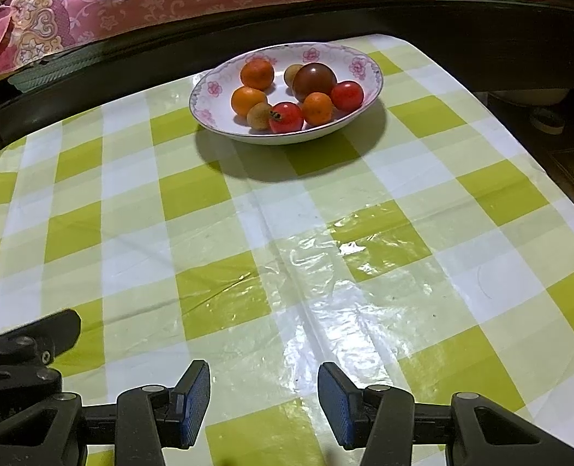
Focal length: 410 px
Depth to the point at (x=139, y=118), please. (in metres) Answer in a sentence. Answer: The point at (x=139, y=118) appears at a camera distance of 0.42 metres.
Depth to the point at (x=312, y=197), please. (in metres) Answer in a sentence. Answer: The point at (x=312, y=197) appears at a camera distance of 0.30 metres.
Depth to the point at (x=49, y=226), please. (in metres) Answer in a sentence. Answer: The point at (x=49, y=226) appears at a camera distance of 0.32 metres.
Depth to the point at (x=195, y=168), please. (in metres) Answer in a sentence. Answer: The point at (x=195, y=168) appears at a camera distance of 0.35 metres.
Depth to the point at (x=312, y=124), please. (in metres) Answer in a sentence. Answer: The point at (x=312, y=124) appears at a camera distance of 0.34 metres.
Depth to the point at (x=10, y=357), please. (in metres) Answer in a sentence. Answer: The point at (x=10, y=357) appears at a camera distance of 0.11 metres.
